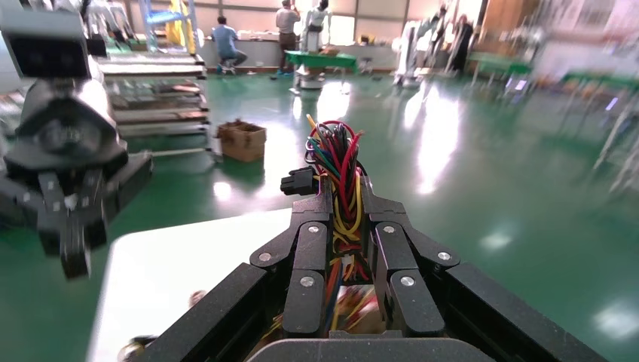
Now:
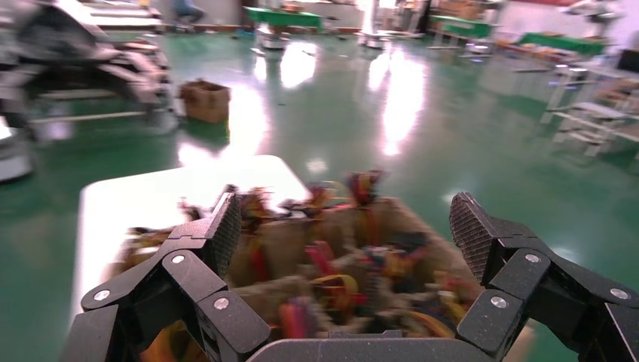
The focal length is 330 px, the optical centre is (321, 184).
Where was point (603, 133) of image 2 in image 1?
out of view
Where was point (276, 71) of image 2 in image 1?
[312, 110]
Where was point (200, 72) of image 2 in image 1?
[239, 112]
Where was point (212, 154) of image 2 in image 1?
[245, 194]
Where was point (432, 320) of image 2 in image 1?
out of view
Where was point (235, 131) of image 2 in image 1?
[269, 171]
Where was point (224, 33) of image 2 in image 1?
[264, 74]
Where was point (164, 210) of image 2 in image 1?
[188, 264]
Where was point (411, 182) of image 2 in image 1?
[450, 229]
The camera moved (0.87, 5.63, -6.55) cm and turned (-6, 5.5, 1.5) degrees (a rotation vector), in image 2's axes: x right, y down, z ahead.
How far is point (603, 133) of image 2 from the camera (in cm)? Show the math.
Match in image 1: out of view, so can't triangulate
Estimated depth ≈ 327.9 cm
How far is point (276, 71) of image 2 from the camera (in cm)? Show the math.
Match in image 1: (312, 110)
Lens distortion: small
With the camera's turn undone = (312, 110) rotated by (6, -5.5, -1.5) degrees = (277, 73)
Parallax in y = 73 - 71 = 2 px, too small to triangulate
Estimated depth ≈ 435.9 cm
